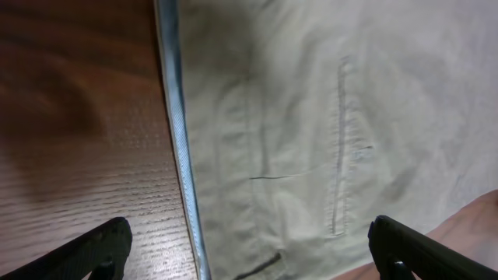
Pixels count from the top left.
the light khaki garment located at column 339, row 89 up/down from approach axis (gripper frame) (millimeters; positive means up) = 20
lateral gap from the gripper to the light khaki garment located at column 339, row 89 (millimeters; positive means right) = 71
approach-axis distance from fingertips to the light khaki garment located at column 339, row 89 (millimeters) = 129
